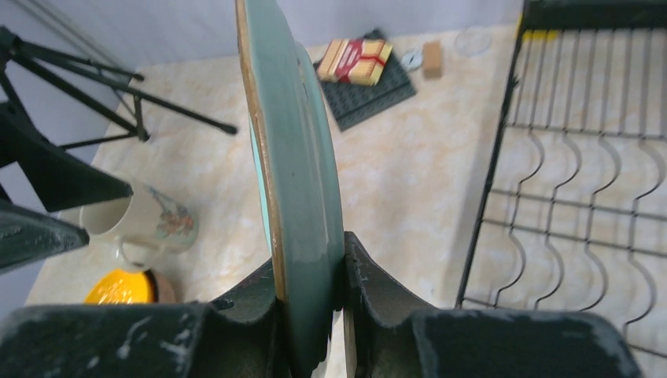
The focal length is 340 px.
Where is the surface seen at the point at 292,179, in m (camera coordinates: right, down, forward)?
(-0.010, -0.003, 0.082)

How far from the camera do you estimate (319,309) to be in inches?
3.55

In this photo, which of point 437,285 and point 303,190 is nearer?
point 303,190

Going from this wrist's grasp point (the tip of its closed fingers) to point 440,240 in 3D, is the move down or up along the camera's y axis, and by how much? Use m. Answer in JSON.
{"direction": "down", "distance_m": 0.040}

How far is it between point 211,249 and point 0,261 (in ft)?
1.033

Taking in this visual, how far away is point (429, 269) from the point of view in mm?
408

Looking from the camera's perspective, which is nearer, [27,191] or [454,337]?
[454,337]

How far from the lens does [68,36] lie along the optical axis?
70.7cm

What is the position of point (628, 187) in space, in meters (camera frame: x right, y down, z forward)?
(0.310, -0.005, 0.352)

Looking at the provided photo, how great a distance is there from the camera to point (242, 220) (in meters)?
0.531

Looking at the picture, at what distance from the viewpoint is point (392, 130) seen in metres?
0.498

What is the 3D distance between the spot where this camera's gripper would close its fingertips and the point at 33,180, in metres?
0.295

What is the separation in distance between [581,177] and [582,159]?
24 millimetres

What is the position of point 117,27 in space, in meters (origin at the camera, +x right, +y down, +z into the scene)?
(-0.449, -0.339, 0.697)

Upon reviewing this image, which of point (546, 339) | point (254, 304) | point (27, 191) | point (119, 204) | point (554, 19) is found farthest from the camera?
point (27, 191)

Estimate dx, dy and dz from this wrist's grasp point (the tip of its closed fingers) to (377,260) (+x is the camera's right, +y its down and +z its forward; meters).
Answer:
(0.060, 0.067, 0.285)

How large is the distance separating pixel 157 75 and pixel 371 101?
536mm

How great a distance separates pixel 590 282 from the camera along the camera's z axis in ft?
1.125

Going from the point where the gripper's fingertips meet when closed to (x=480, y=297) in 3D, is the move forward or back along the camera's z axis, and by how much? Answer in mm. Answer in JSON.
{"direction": "forward", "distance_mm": 229}

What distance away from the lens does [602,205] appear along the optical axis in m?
0.358

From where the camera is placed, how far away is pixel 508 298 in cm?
36.8

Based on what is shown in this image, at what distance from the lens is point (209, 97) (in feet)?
2.203

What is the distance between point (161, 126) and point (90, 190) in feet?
1.401

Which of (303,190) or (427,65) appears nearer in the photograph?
(303,190)

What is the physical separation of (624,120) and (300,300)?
0.467 meters

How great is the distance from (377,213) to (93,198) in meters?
0.318

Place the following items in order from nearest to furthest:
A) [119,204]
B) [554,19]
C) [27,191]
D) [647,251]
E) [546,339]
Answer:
[546,339]
[647,251]
[554,19]
[119,204]
[27,191]
